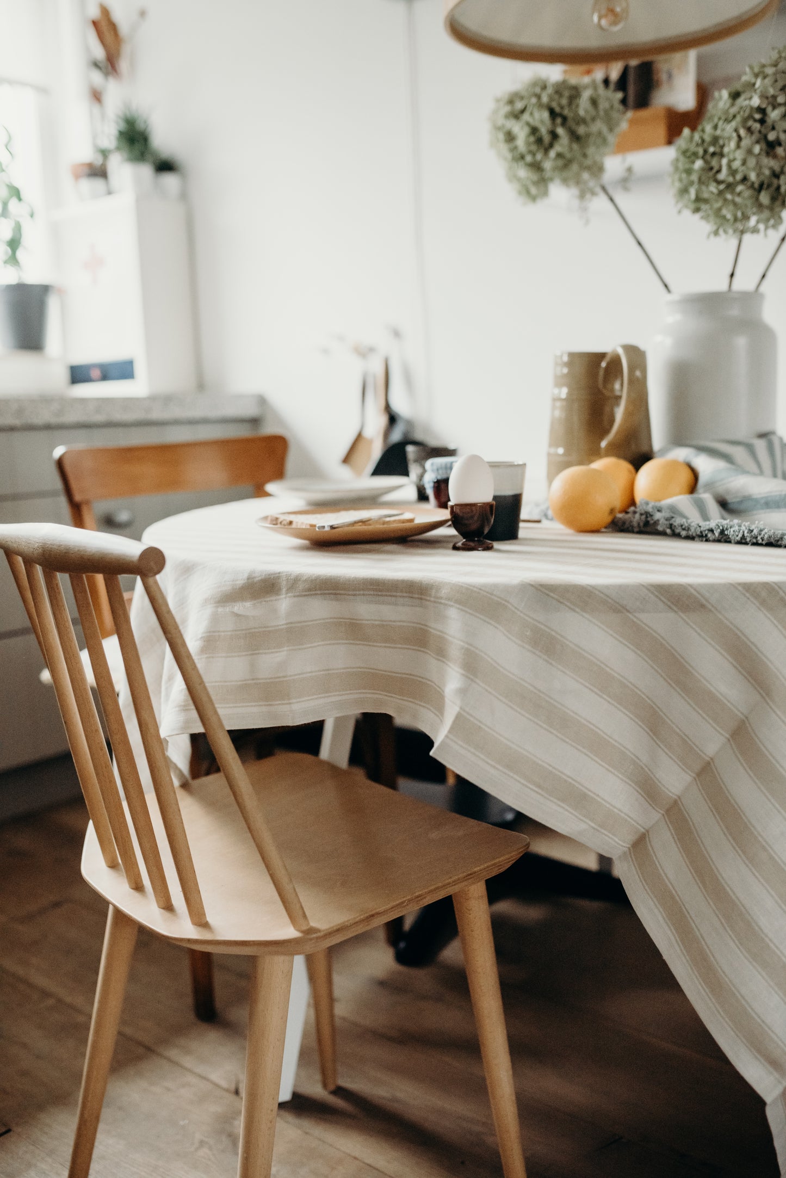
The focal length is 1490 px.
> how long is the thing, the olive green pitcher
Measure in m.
0.21m.
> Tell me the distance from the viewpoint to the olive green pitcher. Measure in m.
The olive green pitcher sits about 2.01m away.
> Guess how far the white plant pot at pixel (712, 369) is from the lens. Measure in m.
Close to 2.02m.
